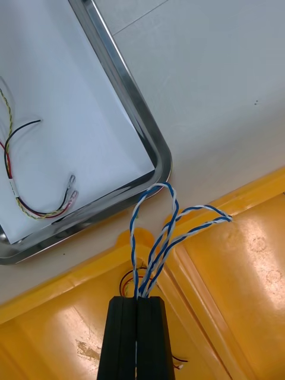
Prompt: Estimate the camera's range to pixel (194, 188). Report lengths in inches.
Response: It's roughly 11.3 in from the lens.

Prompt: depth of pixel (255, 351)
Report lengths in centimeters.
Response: Its depth is about 32.9 cm.

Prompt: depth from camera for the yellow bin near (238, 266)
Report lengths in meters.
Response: Roughly 0.302 m.

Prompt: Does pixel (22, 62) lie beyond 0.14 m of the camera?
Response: Yep.

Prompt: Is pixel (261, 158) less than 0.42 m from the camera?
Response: Yep.

